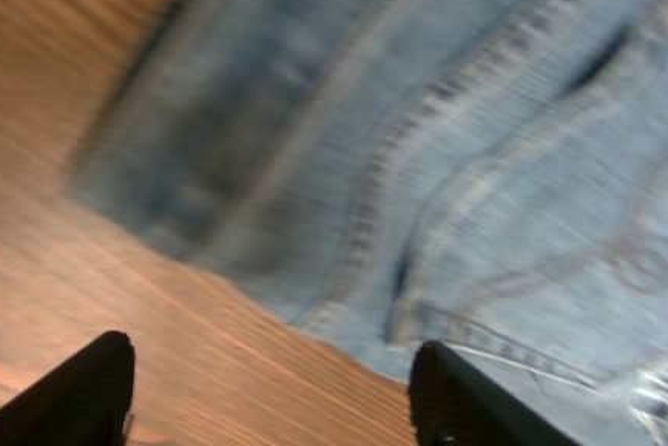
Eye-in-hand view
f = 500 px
(1) Work out how far the gripper fingertips are from the jeans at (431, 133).
Solution: 9.5 cm
(2) how much to nudge the hand left or right for the pocket
Solution: 11.9 cm right
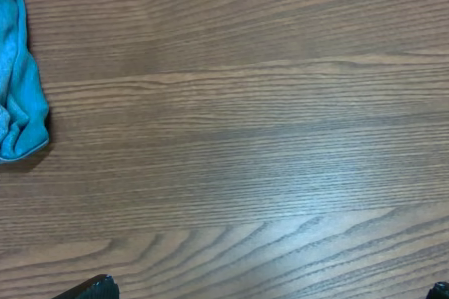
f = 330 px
(3) Work out how far the gripper fingertips are from the jeans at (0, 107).
Solution: 30.9 cm
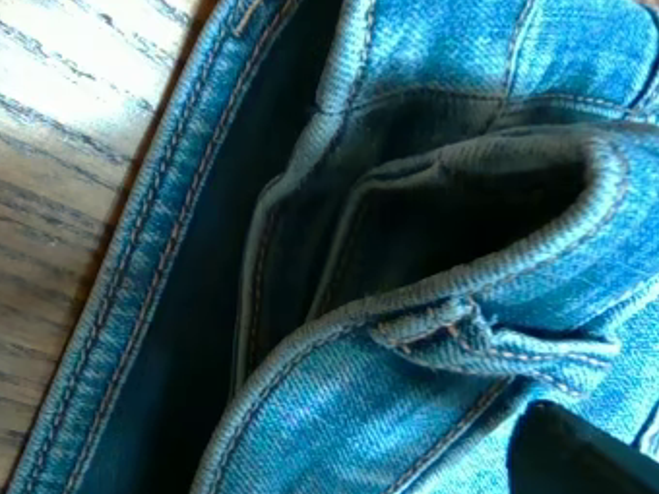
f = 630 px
(4) Work out how far the gripper fingertips are from the jeans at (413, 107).
Solution: 5.4 cm
